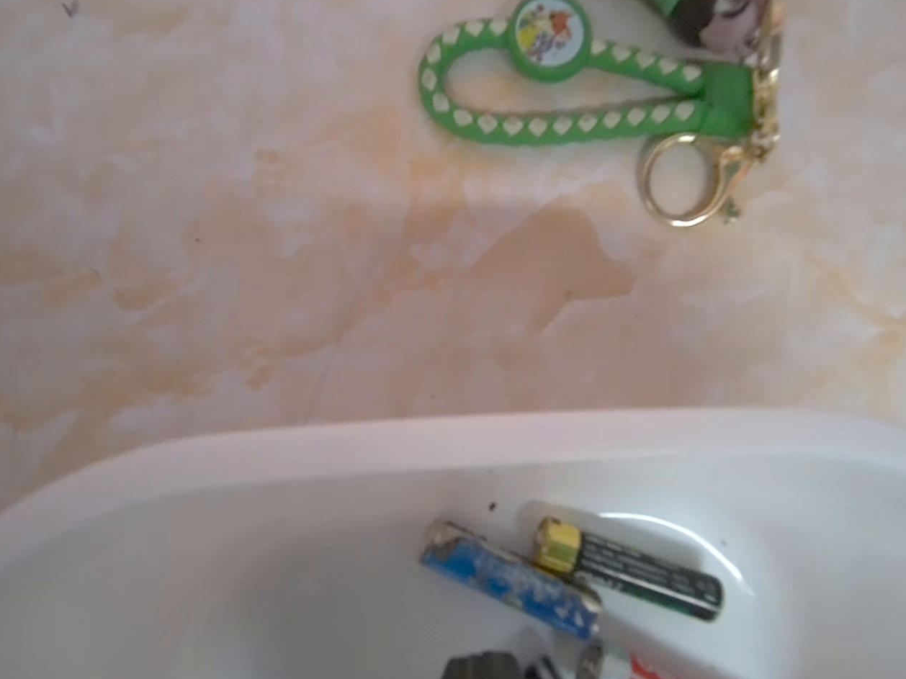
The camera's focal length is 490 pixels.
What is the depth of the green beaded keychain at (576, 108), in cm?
12.8
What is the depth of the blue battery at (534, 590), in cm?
11.0
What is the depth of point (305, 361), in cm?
12.3
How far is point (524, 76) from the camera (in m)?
0.133
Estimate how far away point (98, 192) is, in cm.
12.4
